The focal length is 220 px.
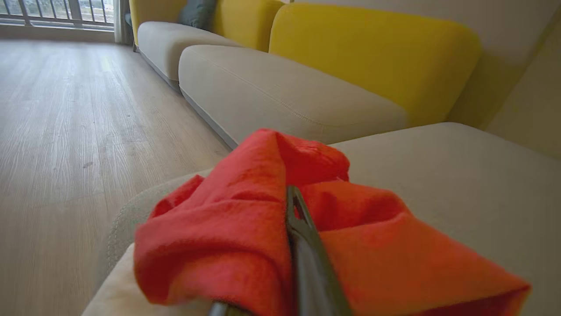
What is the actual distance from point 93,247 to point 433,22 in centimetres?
127.1

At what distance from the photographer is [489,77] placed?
862 millimetres

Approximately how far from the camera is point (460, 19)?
91.7 cm

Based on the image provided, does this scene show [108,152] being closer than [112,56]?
Yes

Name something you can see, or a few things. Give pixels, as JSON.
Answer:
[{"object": "seat", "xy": [460, 184]}]

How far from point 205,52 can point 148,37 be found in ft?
3.261

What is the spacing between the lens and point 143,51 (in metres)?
1.818

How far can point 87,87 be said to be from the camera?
1.278 m

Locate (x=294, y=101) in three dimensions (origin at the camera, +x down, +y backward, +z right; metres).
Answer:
(-0.153, -0.591, 0.040)

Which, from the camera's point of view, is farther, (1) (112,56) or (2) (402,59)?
(1) (112,56)

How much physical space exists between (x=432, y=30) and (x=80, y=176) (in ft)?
4.374

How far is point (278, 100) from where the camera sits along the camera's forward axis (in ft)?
2.001

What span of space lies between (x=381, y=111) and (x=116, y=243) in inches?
27.67

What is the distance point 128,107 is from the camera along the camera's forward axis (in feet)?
3.751

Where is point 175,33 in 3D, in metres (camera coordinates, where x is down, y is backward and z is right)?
(-0.793, -1.361, -0.667)

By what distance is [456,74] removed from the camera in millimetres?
801

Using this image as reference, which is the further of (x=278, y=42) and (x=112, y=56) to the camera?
(x=112, y=56)

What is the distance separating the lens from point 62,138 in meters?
0.830
